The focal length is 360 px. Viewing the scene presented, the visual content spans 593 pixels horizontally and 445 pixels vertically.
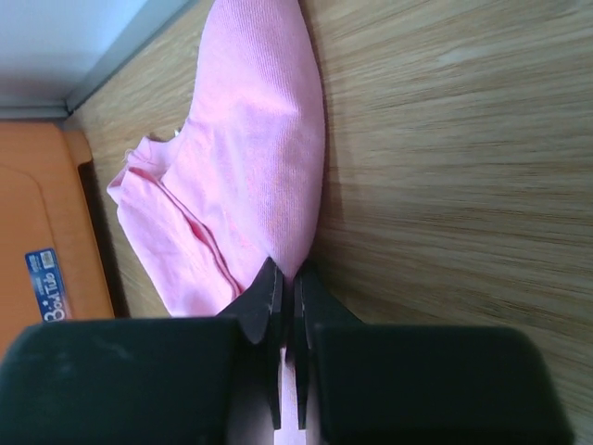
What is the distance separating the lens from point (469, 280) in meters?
0.10

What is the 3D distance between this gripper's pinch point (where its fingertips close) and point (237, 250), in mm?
37

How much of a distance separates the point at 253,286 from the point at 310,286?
0.055 feet

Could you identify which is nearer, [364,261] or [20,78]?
[364,261]

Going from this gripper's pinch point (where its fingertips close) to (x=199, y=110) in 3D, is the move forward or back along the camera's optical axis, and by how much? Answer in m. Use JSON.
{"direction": "forward", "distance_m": 0.025}

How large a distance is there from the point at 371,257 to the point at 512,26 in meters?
0.07

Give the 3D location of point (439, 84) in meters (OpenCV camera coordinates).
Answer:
(0.036, -0.034, 0.091)

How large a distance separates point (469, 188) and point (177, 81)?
0.592 feet

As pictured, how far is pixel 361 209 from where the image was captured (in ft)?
0.39

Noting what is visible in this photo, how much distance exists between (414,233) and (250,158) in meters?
0.07

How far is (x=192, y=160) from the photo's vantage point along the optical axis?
198 millimetres

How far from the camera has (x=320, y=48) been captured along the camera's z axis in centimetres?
11.9

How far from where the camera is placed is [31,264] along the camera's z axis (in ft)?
1.31

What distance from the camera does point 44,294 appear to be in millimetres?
408

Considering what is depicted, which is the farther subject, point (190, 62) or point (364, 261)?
point (190, 62)

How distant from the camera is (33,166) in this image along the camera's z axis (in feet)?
1.34

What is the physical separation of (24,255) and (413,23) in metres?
0.46

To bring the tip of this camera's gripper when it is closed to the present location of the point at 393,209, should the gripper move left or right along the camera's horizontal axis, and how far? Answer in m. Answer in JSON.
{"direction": "right", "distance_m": 0.032}

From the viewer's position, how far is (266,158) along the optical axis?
0.424 feet

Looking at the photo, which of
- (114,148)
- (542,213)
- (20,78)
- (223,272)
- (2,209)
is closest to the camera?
(542,213)

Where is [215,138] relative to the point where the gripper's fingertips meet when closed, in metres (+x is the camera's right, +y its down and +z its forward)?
(-0.036, -0.057, 0.021)

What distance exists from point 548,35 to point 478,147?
0.03m

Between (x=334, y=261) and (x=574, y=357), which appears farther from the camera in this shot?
(x=334, y=261)

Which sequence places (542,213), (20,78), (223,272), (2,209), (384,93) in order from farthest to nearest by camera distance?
(20,78)
(2,209)
(223,272)
(384,93)
(542,213)

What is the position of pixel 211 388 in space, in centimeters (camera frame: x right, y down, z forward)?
(-0.8, 1.5, 3.2)

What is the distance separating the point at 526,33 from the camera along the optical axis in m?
0.07

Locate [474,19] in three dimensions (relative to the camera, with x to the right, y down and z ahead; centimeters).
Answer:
(4.0, -4.6, 8.1)
